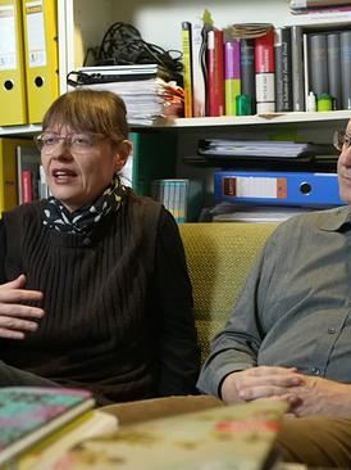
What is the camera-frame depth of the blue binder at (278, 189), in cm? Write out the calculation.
Edge pixels: (213, 187), (339, 190)
Physical span parallel to the image plane ≈ 34.5 cm
Apparent span = √((339 - 213)² + (190 - 187)²) = 126 px
Focal length ≈ 810 px
Depth = focal length · physical span / apparent span = 810 · 34.5 / 126 = 221.8 cm
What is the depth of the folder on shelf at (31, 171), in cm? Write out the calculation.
Edge pixels: (29, 144), (32, 201)
Physical span parallel to the image plane ≈ 17.9 cm
Apparent span = √((32 - 29)² + (201 - 144)²) = 57 px
Depth = focal length · physical span / apparent span = 810 · 17.9 / 57 = 254.4 cm
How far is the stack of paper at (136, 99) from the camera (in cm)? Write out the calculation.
Edge pixels: (78, 86), (182, 108)
Physical span parallel to the image plane ≈ 30.1 cm
Apparent span = √((182 - 78)² + (108 - 86)²) = 106 px
Depth = focal length · physical span / apparent span = 810 · 30.1 / 106 = 230.0 cm
